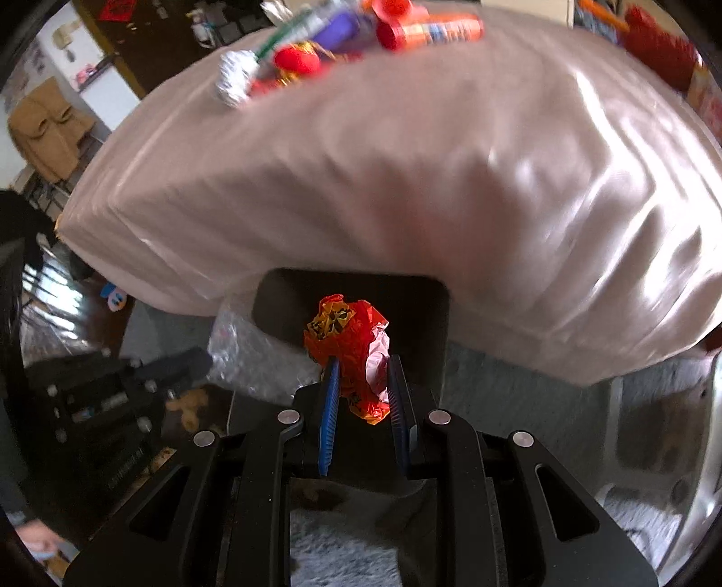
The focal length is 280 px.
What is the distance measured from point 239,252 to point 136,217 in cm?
11.2

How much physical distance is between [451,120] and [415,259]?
10.2 centimetres

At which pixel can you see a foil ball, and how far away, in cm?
(234, 76), 13.2 cm

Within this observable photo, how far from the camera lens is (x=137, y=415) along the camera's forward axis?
91 mm

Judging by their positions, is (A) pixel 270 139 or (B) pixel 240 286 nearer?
(A) pixel 270 139

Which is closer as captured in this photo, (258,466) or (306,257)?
(258,466)

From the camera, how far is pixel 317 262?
23.2 cm

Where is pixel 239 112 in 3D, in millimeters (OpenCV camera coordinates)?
(-88, -135, 156)

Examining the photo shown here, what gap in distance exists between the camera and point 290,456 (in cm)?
6.3

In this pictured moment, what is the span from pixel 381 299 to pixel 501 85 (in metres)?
0.192

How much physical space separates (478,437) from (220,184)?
0.170 m

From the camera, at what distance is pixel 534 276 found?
0.143 metres

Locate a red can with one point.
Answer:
(428, 26)

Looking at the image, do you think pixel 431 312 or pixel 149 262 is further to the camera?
pixel 149 262

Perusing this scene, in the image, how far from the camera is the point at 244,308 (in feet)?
1.134

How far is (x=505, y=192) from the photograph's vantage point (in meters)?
0.099

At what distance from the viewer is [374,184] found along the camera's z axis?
0.384 ft

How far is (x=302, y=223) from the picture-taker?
0.167 meters

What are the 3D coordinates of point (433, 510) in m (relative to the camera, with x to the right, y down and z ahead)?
(0.112, 0.327, 0.323)
